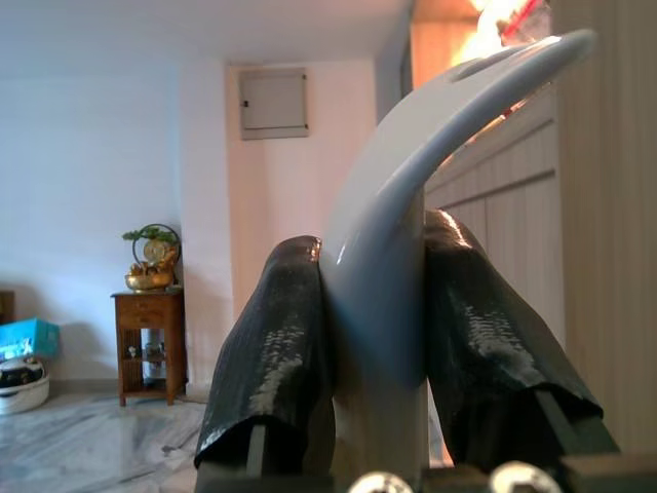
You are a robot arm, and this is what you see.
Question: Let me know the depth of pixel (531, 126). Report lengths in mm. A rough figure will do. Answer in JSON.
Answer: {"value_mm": 813}

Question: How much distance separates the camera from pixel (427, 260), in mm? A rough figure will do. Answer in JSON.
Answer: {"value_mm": 75}

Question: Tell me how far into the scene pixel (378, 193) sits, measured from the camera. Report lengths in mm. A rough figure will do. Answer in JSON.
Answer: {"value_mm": 68}

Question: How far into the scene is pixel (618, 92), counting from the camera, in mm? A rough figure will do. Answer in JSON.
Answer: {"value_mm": 716}

